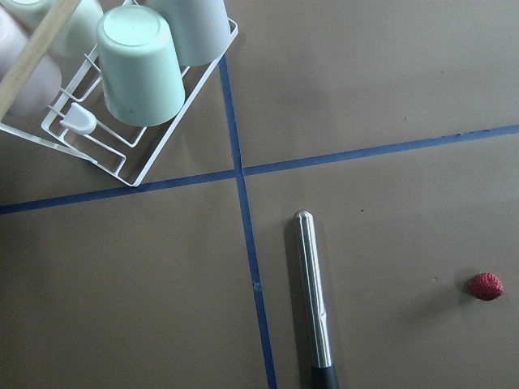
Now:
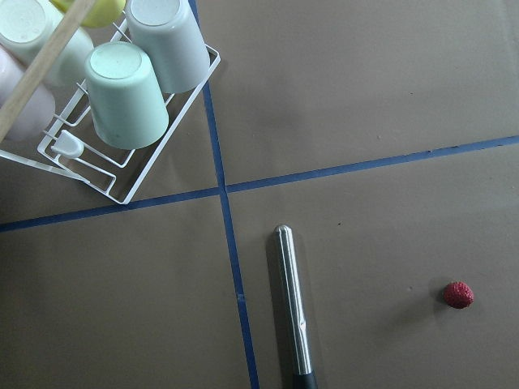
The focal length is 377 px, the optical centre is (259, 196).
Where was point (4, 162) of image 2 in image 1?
[7, 137]
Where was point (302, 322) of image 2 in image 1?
[323, 313]
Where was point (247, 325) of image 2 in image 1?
[264, 315]
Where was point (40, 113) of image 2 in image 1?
[45, 86]
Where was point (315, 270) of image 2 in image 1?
[335, 258]
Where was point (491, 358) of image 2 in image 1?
[517, 352]
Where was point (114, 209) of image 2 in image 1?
[123, 191]
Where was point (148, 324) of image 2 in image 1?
[160, 313]
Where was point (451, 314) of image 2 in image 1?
[478, 306]
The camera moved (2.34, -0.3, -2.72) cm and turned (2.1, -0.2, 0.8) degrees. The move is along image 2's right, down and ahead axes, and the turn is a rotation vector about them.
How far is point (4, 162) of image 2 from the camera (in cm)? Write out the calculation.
In image 1: (7, 137)
Lens distortion: small
Corrected for the turn = (7, 137) rotated by (-2.1, 0.2, -0.8) degrees = (9, 155)
Disparity in y = 155 - 162 = -7 px, too small to triangulate
Depth by eye ≈ 47.6 cm
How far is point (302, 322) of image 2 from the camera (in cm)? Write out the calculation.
In image 1: (323, 313)
Lens distortion: small
Corrected for the turn = (323, 313) rotated by (-2.1, 0.2, -0.8) degrees = (327, 327)
Disparity in x = 327 - 302 = 25 px
Pixels from centre = 327 - 259 = 68 px
Depth = (focal length · move right - pixels from centre · move ahead) / disparity = (377 · 2.34 - 68 · (-2.72)) / 25 = (882.18 - (-184.96)) / 25 = 1067.14 / 25 = 42.7 cm
